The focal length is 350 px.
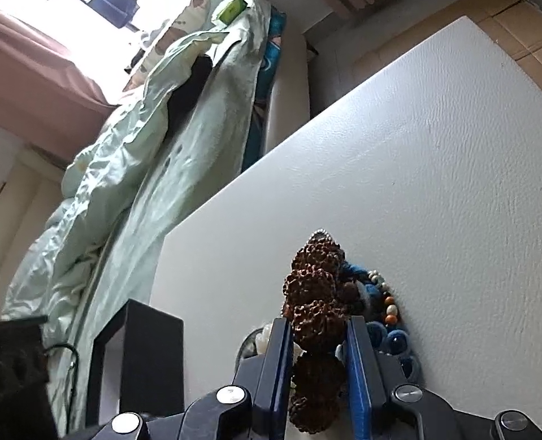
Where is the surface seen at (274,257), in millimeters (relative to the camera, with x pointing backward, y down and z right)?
(-252, 27, 3)

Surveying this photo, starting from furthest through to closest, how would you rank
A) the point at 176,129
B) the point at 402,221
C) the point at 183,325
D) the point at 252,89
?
the point at 252,89 > the point at 176,129 > the point at 183,325 > the point at 402,221

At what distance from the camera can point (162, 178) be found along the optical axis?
0.674 meters

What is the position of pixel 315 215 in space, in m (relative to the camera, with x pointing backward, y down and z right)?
(-0.237, -0.003, 0.030)

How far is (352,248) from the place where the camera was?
7.72 inches

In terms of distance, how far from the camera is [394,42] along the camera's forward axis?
3.639ft

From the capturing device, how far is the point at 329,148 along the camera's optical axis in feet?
0.864

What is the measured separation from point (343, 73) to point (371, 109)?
1.150m

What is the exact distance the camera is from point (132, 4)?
1.856 metres

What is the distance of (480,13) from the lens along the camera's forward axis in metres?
0.823

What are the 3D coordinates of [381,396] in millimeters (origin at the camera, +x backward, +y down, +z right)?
(-78, 46, 28)

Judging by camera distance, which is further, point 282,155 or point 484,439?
point 282,155

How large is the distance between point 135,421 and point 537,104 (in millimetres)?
211

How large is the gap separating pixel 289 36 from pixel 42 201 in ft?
6.654

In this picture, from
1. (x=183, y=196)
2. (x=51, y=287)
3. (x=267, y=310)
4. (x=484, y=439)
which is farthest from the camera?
(x=51, y=287)

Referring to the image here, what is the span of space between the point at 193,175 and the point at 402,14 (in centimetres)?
116.0

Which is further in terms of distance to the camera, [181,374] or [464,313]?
[181,374]

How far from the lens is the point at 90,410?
27.4 cm

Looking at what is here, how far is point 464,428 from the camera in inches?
2.49

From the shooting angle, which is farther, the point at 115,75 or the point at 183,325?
the point at 115,75

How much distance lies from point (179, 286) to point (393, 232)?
0.252 meters

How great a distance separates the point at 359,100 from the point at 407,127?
70 millimetres

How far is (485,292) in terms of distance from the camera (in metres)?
0.122
